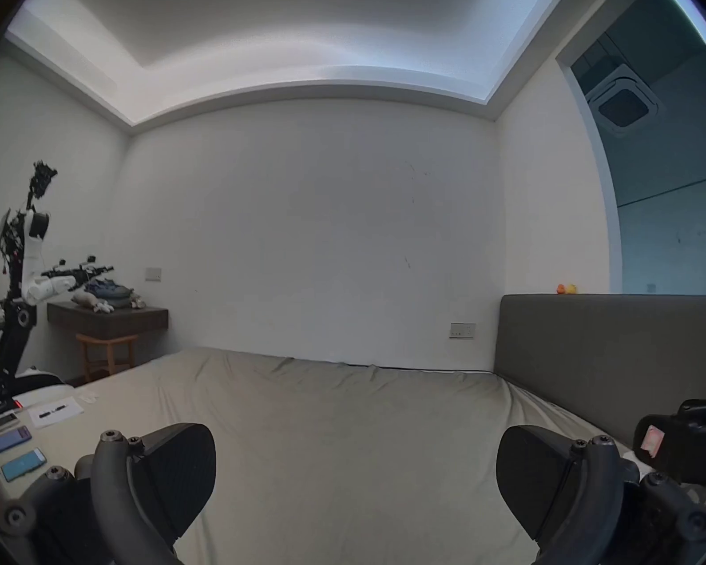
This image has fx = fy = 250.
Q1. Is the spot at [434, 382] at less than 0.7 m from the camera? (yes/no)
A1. No.

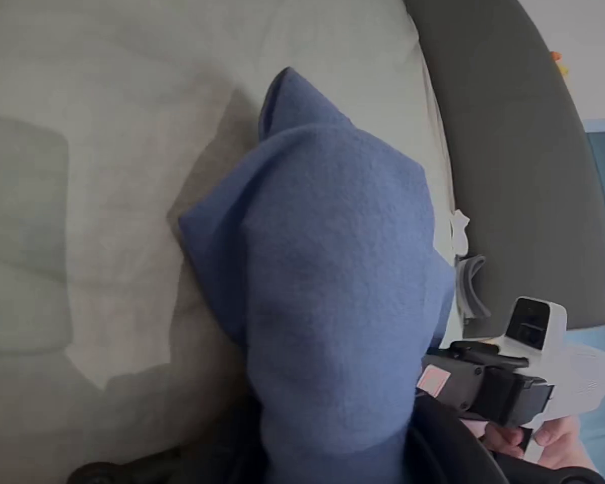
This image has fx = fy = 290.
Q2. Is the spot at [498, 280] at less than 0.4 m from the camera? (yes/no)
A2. No.

